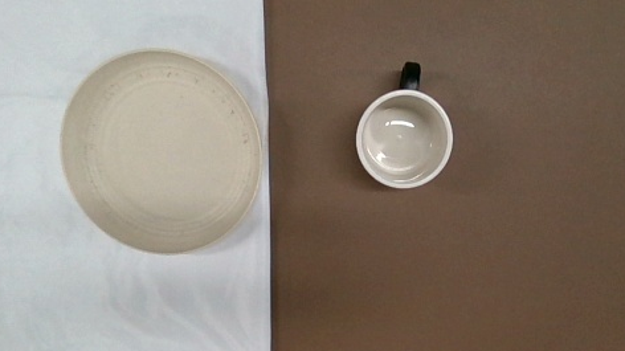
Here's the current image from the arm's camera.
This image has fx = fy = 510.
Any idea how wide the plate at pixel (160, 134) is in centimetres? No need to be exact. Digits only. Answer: 22
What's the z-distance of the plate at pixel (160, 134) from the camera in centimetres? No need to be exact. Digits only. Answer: 59
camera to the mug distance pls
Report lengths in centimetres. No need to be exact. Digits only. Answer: 59
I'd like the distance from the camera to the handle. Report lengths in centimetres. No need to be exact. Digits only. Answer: 54
